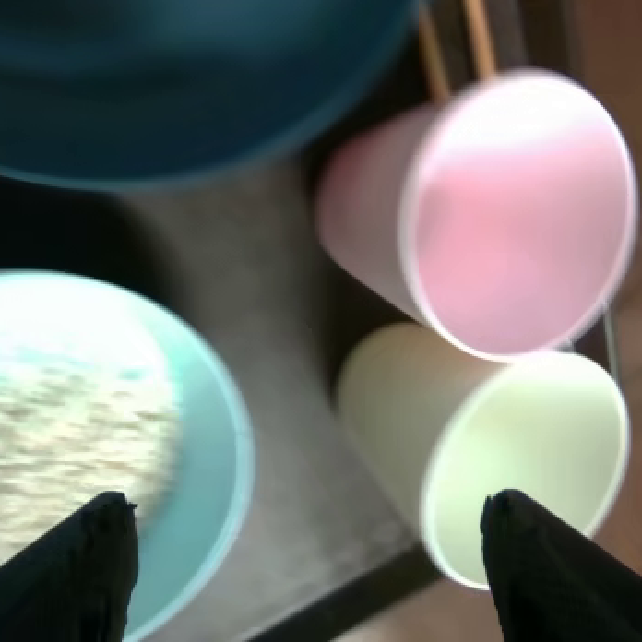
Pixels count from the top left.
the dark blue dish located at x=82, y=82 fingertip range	6.1 inches
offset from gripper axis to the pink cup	Right: 2.4 inches and up: 0.6 inches
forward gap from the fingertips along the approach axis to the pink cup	5.3 inches
